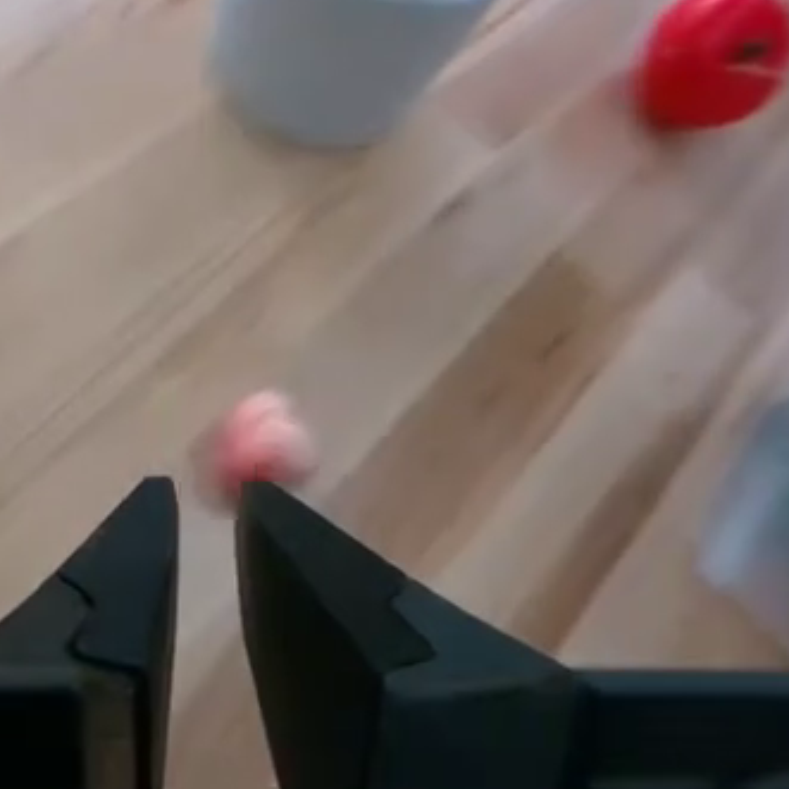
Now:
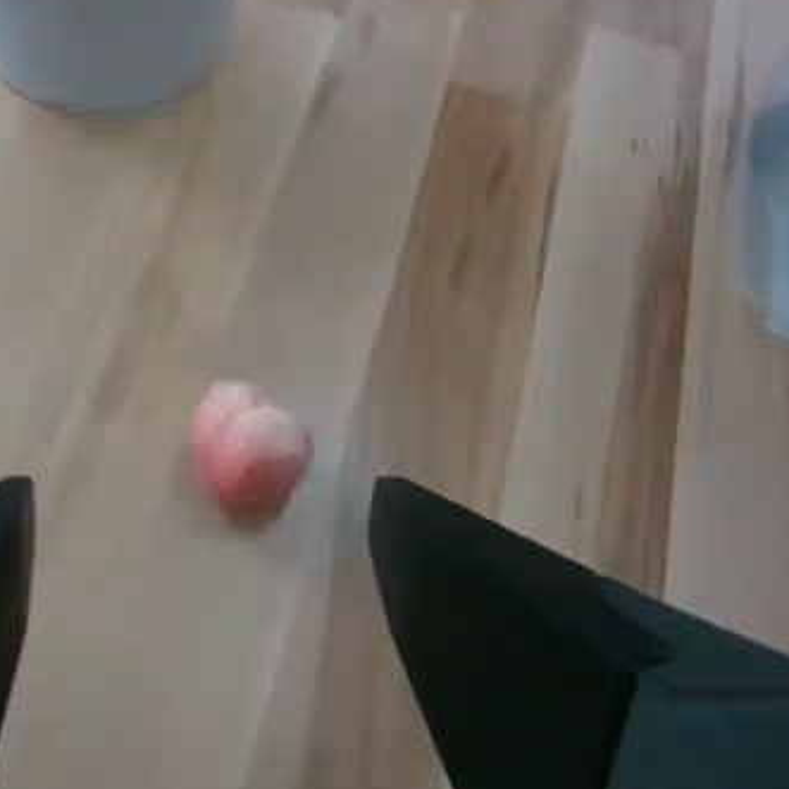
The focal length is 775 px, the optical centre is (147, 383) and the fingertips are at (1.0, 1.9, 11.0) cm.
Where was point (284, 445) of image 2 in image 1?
[294, 460]
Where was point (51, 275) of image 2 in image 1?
[174, 241]
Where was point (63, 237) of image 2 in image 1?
[197, 217]
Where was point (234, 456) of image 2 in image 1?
[253, 450]
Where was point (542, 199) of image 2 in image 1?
[576, 382]
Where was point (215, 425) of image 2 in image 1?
[249, 420]
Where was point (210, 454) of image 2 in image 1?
[236, 439]
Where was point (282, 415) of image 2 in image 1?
[302, 438]
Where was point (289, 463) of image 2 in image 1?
[292, 475]
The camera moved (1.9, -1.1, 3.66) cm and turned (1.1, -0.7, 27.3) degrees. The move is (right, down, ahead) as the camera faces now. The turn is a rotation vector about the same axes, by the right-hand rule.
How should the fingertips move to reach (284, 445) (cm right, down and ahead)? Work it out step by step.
Same point in image 1: (294, 460)
Lens distortion: small
Without the rotation = (294, 460) rotated by (-1.1, 0.7, -27.3) degrees = (326, 396)
Parallax in y = 396 - 445 = -49 px
Pixels from centre = 396 - 383 = 13 px
Depth = (focal length × move down - pixels from centre × move ahead) / parallax = (775 × (-1.1) - 13 × 3.66) / (-49) = (-852.5 - 47.58) / (-49) = -900.08 / (-49) = 18.4 cm
Right of the camera = (x - centre x) × depth / focal length = (284 - 147) × 18.4 / 775 = 3.3 cm
Down from the camera = (y - centre y) × depth / focal length = (445 - 383) × 18.4 / 775 = 1.5 cm
Offset = (right, down, depth) - fingertips = (3.3, 1.5, 18.4) - (1.0, 1.9, 11.0) = (2.3, -0.4, 7.4) cm
If I closed now, would that point be between the fingertips? no
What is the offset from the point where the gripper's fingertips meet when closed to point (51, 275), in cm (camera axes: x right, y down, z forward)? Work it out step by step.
Same point in image 1: (174, 241)
Lens distortion: small
Without the rotation = (174, 241) rotated by (-1.1, 0.7, -27.3) degrees = (119, 257)
Parallax in x = 119 - 51 = 68 px
Pixels from centre = 119 - 147 = -28 px
Depth = (focal length × move right - pixels from centre × move ahead) / parallax = (775 × 1.9 - (-28) × 3.66) / 68 = (1472.5 - (-102.48)) / 68 = 1574.98 / 68 = 23.2 cm
Right of the camera = (x - centre x) × depth / focal length = (51 - 147) × 23.2 / 775 = -2.9 cm
Down from the camera = (y - centre y) × depth / focal length = (275 - 383) × 23.2 / 775 = -3.2 cm
Offset = (right, down, depth) - fingertips = (-2.9, -3.2, 23.2) - (1.0, 1.9, 11.0) = (-3.9, -5.1, 12.2) cm
If I closed now, would that point be between the fingertips? no
